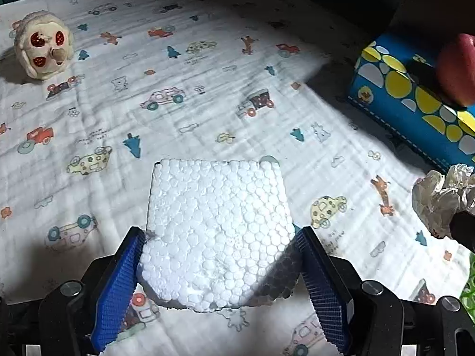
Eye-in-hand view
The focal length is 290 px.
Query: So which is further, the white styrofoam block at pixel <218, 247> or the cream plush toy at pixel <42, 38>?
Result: The cream plush toy
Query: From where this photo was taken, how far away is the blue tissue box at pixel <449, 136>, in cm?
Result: 27 cm
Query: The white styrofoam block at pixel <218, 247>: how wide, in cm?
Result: 6 cm
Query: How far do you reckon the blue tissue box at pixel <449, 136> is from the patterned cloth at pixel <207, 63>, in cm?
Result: 33 cm
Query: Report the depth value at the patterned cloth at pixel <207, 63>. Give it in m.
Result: 0.38 m
